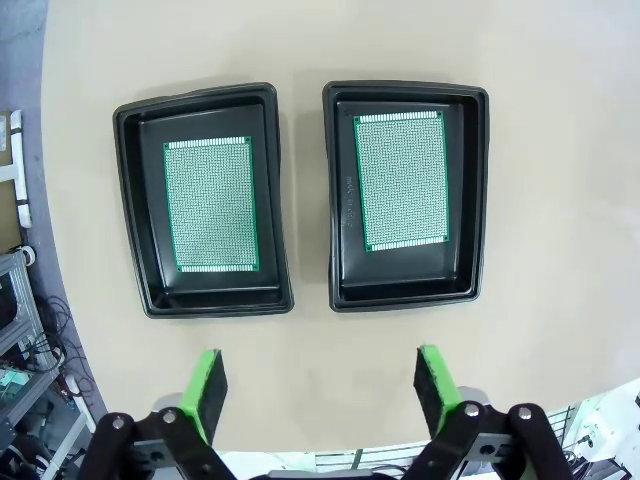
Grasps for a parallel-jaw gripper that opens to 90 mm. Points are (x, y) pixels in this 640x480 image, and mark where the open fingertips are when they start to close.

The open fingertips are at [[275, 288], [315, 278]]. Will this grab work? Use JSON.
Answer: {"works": false, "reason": "finger_hits_object"}

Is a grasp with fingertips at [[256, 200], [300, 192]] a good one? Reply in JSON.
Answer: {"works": true}

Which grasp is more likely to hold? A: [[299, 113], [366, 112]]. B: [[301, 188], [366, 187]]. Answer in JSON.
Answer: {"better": "B", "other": "off_balance"}

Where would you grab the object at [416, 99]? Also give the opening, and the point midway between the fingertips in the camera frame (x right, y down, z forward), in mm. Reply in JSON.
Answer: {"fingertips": [[316, 199], [353, 197]], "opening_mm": 31, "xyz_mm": [12, -39, 305]}

